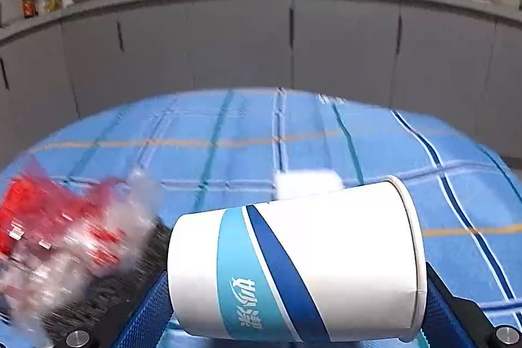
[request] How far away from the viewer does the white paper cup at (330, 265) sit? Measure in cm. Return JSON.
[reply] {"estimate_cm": 10.3}
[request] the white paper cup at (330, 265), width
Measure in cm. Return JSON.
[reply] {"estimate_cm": 5.1}
